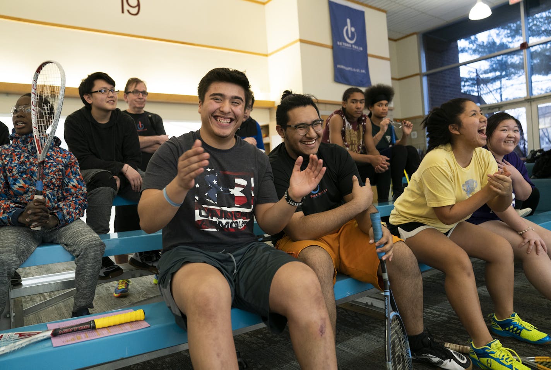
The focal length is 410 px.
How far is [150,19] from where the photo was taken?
5.73 meters

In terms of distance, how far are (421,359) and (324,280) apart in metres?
0.59

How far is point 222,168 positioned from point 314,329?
674 mm

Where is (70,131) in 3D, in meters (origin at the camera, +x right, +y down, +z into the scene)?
(-1.27, -0.33, 2.52)

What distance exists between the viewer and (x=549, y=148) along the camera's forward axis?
25.2ft

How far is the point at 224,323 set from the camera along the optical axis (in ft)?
3.77

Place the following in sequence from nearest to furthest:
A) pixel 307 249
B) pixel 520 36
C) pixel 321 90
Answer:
1. pixel 307 249
2. pixel 321 90
3. pixel 520 36

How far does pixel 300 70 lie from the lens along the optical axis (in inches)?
252

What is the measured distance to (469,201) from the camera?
182 cm

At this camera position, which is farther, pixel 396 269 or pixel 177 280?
pixel 396 269

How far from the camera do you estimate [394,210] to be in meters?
2.26

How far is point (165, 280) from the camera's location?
134cm

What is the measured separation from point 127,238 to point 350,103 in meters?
2.11

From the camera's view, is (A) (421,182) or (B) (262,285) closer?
(B) (262,285)

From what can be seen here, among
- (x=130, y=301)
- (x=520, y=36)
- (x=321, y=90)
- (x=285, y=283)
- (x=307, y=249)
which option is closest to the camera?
(x=285, y=283)

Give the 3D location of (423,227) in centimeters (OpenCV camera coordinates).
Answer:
(74, 21, 202)

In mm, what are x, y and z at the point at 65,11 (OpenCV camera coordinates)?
(-2639, -2173, 5098)

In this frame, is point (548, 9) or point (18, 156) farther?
point (548, 9)

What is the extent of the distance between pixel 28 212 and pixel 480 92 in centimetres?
905

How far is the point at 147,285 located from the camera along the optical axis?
3391mm

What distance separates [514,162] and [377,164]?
94 centimetres

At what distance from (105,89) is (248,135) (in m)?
1.53

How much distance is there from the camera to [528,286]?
9.16 feet
